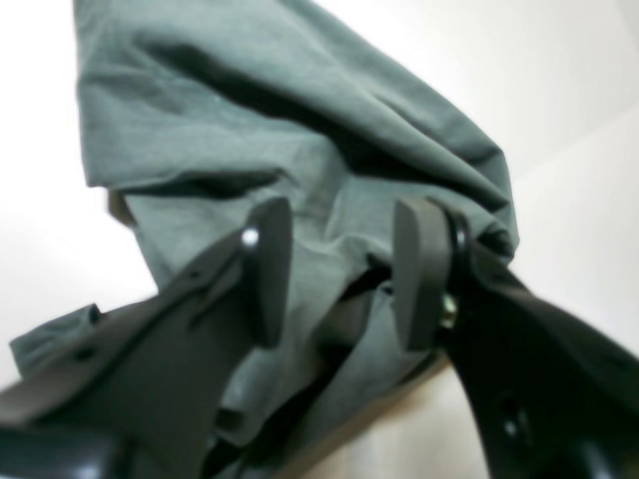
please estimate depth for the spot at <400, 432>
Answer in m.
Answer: It's about 0.211 metres away.
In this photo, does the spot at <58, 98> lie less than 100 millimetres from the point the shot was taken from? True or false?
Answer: False
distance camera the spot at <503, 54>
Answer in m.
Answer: Close to 0.310 metres.
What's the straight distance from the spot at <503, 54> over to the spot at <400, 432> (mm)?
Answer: About 319 millimetres apart.
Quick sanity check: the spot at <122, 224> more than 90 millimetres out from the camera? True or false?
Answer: True
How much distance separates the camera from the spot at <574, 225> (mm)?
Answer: I'd say 272 millimetres.
